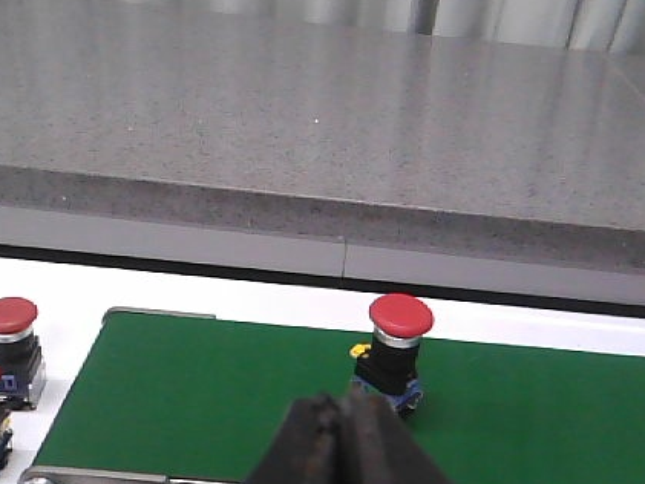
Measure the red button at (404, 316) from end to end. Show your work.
Actual size ≈ 3.6 cm
Opposite edges: (369, 316), (432, 316)
Apparent size = 432 − 369 = 63 px
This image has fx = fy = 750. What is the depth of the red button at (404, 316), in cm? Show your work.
Distance = focal length × actual size ÷ apparent size = 750 × 3.6 ÷ 63 = 42.9 cm
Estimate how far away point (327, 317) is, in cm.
66.8
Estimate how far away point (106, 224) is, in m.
0.691
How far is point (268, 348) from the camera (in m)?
0.513
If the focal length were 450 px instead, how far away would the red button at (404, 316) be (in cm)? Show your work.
Distance = focal length × actual size ÷ apparent size = 450 × 3.6 ÷ 63 = 25.7 cm
